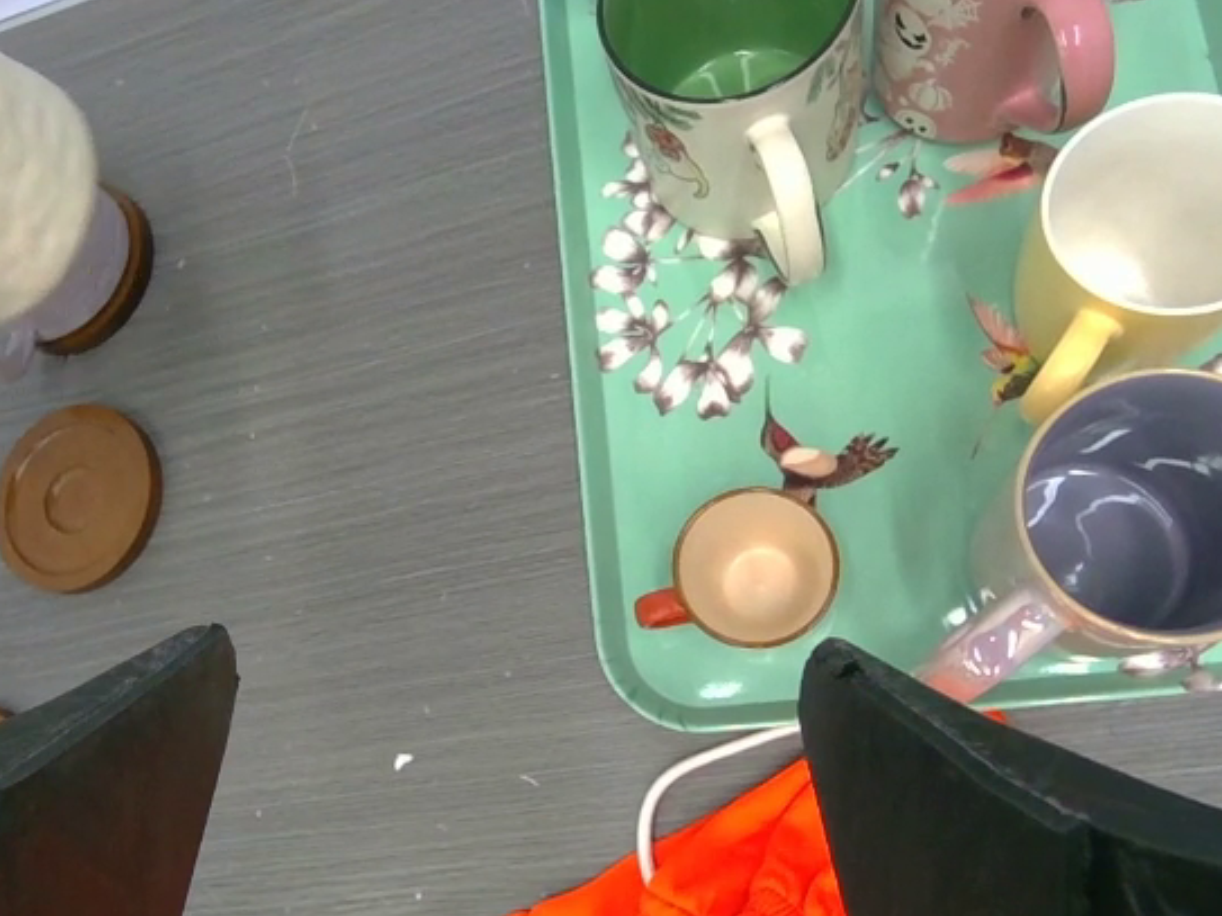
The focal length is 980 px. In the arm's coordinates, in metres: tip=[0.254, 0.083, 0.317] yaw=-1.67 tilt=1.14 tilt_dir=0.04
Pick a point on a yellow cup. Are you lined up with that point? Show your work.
Yellow cup: pixel (1175, 221)
Where the gripper would land, going straight down: (727, 735)
Offset right in the image: about 0.183 m
Offset up in the image: about 0.181 m
Image right, in the arm's axes = (cos(yaw), sin(yaw)) = (cos(-1.67), sin(-1.67)) = (-0.099, -0.995)
Image up, in the arm's axes = (-sin(yaw), cos(yaw)) = (0.995, -0.099)
Move = offset right * image right + offset up * image up = 0.183 * (-0.099, -0.995) + 0.181 * (0.995, -0.099) = (0.162, -0.200) m
New position = tip + move = (0.254, 0.083) + (0.162, -0.200) = (0.416, -0.117) m
Length of the move = sqrt(0.162^2 + (-0.200)^2) = 0.257 m
Lined up (within 0.02 m)? 0.257 >= 0.02, so no
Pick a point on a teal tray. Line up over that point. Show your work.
Teal tray: pixel (890, 379)
Where the gripper would land, going straight down: (727, 735)
Offset right in the image: about 0.082 m
Offset up in the image: about 0.156 m
Image right, in the arm's axes = (cos(yaw), sin(yaw)) = (cos(-1.67), sin(-1.67)) = (-0.099, -0.995)
Image up, in the arm's axes = (-sin(yaw), cos(yaw)) = (0.995, -0.099)
Move = offset right * image right + offset up * image up = 0.082 * (-0.099, -0.995) + 0.156 * (0.995, -0.099) = (0.147, -0.097) m
New position = tip + move = (0.254, 0.083) + (0.147, -0.097) = (0.401, -0.014) m
Length of the move = sqrt(0.147^2 + (-0.097)^2) = 0.176 m
Lined up to begin with (within 0.02 m)? 0.176 >= 0.02, so no
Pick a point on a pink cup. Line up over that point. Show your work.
Pink cup: pixel (989, 52)
Where the gripper would land, going straight down: (727, 735)
Offset right in the image: about 0.126 m
Offset up in the image: about 0.260 m
Image right, in the arm's axes = (cos(yaw), sin(yaw)) = (cos(-1.67), sin(-1.67)) = (-0.099, -0.995)
Image up, in the arm's axes = (-sin(yaw), cos(yaw)) = (0.995, -0.099)
Move = offset right * image right + offset up * image up = 0.126 * (-0.099, -0.995) + 0.260 * (0.995, -0.099) = (0.246, -0.151) m
New position = tip + move = (0.254, 0.083) + (0.246, -0.151) = (0.500, -0.068) m
Length of the move = sqrt(0.246^2 + (-0.151)^2) = 0.289 m
Lined up to begin with (within 0.02 m)? 0.289 >= 0.02, so no
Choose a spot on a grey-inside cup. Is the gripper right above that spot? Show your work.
Grey-inside cup: pixel (1175, 498)
Where the gripper would land, going straight down: (727, 735)
Offset right in the image: about 0.178 m
Offset up in the image: about 0.084 m
Image right, in the arm's axes = (cos(yaw), sin(yaw)) = (cos(-1.67), sin(-1.67)) = (-0.099, -0.995)
Image up, in the arm's axes = (-sin(yaw), cos(yaw)) = (0.995, -0.099)
Move = offset right * image right + offset up * image up = 0.178 * (-0.099, -0.995) + 0.084 * (0.995, -0.099) = (0.066, -0.185) m
New position = tip + move = (0.254, 0.083) + (0.066, -0.185) = (0.320, -0.102) m
Length of the move = sqrt(0.066^2 + (-0.185)^2) = 0.196 m
Lined up (within 0.02 m)? 0.196 >= 0.02, so no
